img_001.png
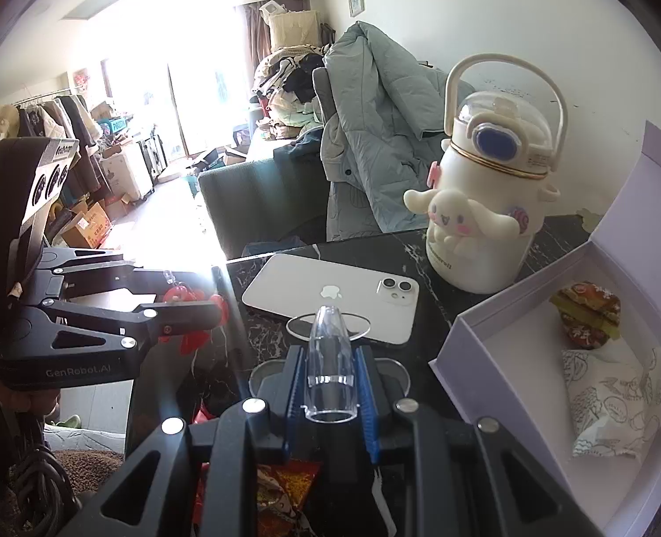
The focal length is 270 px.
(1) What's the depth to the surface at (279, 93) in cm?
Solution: 178.4 centimeters
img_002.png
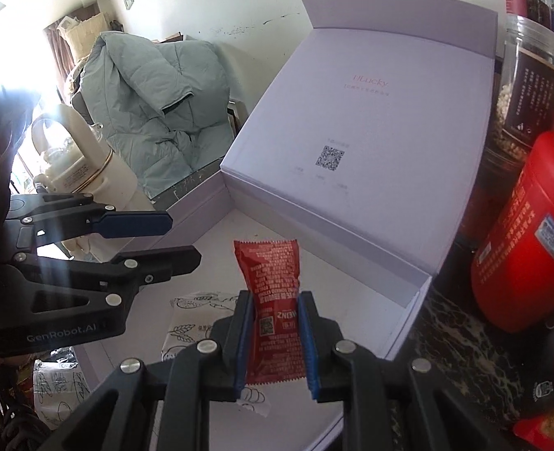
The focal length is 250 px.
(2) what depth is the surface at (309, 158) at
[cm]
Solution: 20.8 centimeters
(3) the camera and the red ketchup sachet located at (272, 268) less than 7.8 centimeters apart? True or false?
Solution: false
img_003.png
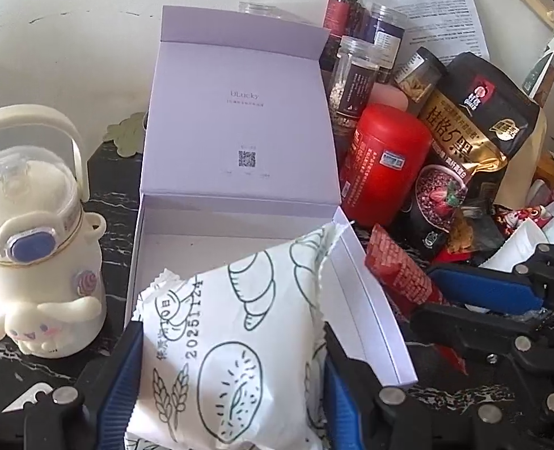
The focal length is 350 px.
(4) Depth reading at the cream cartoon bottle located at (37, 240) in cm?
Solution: 15.5 centimeters
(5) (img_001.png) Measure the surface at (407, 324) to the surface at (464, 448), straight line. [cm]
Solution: 14.1 centimeters
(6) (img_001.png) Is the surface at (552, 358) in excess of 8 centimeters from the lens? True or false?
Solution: true
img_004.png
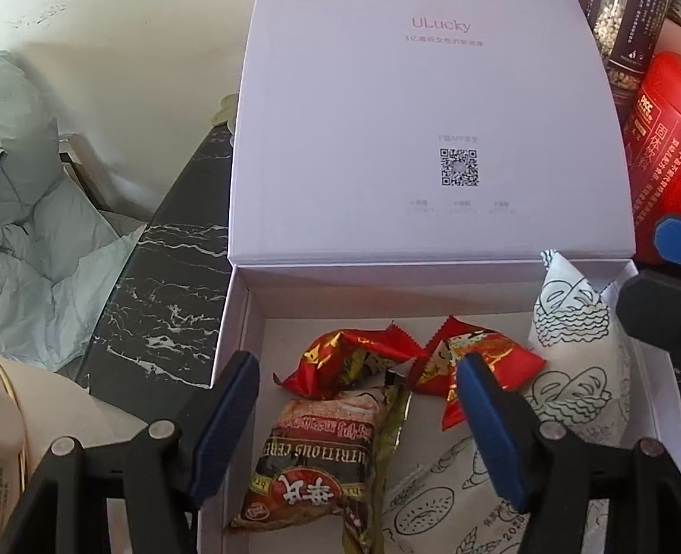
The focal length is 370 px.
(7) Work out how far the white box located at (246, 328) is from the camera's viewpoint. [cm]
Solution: 18.2 centimeters
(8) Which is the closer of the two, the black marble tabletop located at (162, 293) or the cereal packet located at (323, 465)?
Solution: the cereal packet
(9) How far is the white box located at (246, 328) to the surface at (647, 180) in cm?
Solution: 27.7 centimeters
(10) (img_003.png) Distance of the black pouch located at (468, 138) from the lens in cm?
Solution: 40.3 centimeters
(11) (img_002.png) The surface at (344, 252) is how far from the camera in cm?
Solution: 20.0 centimeters
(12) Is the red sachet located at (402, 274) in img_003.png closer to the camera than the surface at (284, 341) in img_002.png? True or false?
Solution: false
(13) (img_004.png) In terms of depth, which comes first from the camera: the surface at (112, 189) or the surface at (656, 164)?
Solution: the surface at (656, 164)
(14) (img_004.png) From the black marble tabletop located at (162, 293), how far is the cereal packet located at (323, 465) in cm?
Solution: 17.8 centimeters
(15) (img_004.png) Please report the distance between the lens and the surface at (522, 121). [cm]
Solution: 16.4 centimeters
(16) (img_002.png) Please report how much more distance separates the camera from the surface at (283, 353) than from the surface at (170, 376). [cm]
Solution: 4.9 centimeters
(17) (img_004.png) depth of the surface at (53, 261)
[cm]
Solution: 52.9 centimeters
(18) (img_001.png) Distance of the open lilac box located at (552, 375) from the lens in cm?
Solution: 14.9 centimeters
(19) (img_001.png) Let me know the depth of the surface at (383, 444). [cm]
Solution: 6.4 centimeters
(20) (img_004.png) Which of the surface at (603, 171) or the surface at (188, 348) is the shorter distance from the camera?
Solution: the surface at (603, 171)
